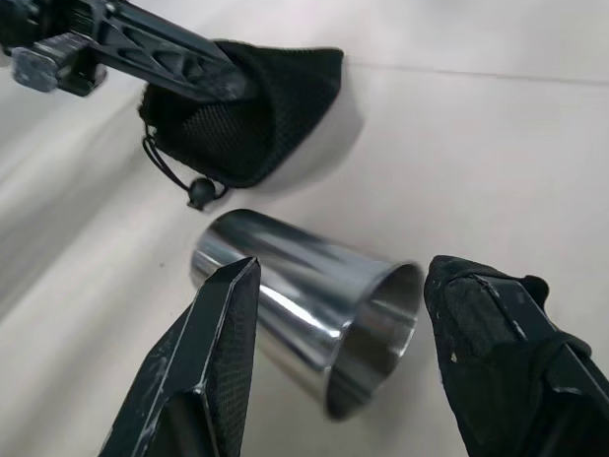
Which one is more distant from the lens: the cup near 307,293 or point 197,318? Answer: the cup near 307,293
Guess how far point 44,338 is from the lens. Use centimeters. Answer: 20.6 centimeters
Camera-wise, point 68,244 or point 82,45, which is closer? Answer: point 82,45
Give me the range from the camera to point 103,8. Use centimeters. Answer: 16.5 centimeters
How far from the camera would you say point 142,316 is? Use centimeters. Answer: 19.8 centimeters
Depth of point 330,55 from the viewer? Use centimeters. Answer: 25.1 centimeters
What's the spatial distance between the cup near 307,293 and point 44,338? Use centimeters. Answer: 16.9 centimeters
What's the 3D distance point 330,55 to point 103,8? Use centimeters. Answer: 13.6 centimeters
